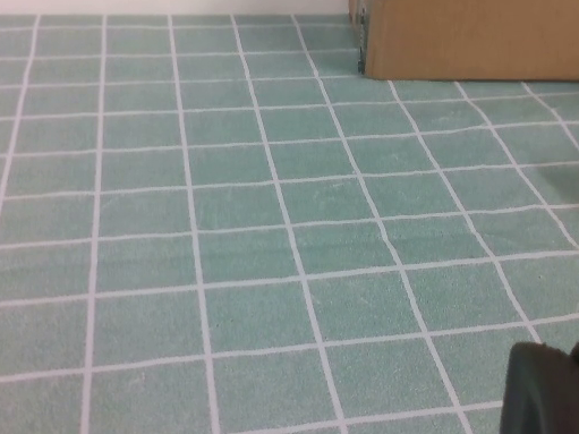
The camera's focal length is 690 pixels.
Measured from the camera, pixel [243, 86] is 18.5 inches away.
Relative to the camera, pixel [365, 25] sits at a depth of 18.8 inches.
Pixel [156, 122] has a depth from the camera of 16.9 inches.
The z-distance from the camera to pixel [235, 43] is 20.4 inches.
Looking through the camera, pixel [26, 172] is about 15.1 inches away.
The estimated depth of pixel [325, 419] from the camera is 10.4 inches.
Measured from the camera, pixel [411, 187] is 15.3 inches away.
